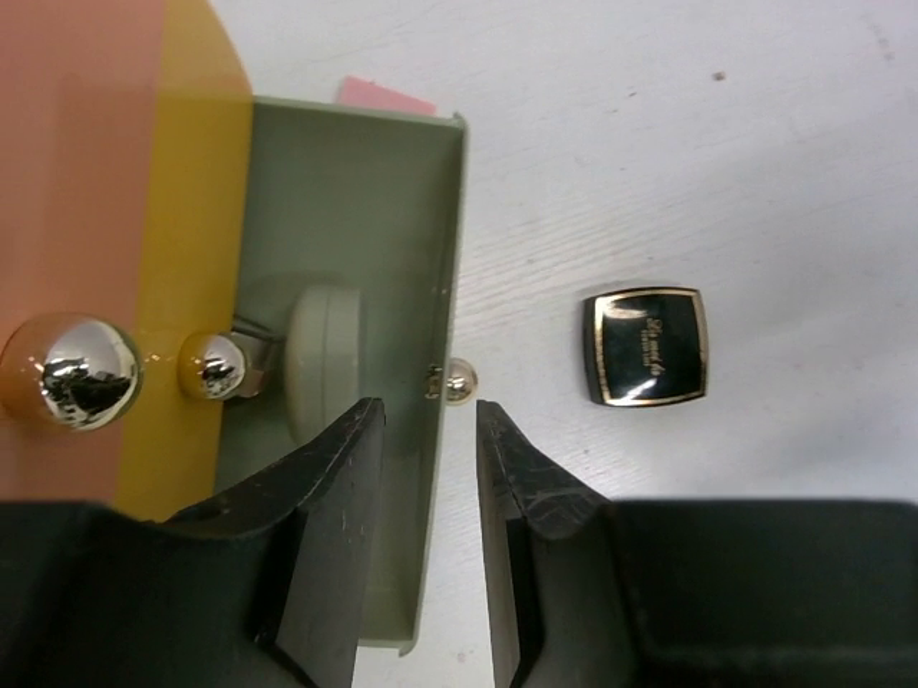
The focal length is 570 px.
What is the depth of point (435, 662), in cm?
32.2
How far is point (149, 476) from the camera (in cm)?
17.2
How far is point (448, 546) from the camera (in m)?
0.322
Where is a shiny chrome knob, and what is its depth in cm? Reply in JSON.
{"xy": [72, 376], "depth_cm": 11.3}
